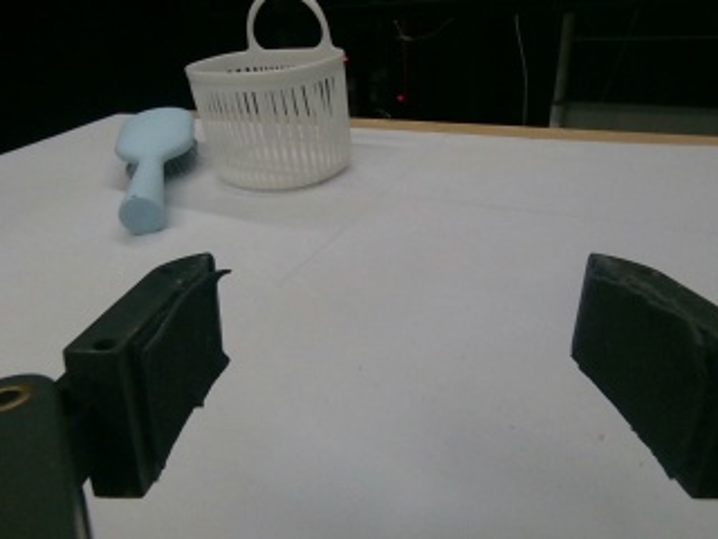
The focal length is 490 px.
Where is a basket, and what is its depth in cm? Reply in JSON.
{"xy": [268, 93], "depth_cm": 34.9}
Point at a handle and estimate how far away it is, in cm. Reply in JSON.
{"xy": [142, 214], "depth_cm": 34.8}
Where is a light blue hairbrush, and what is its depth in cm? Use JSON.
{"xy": [155, 147], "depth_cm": 43.0}
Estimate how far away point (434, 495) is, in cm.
16.4
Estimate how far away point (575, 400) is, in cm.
19.1
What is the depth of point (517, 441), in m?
0.18
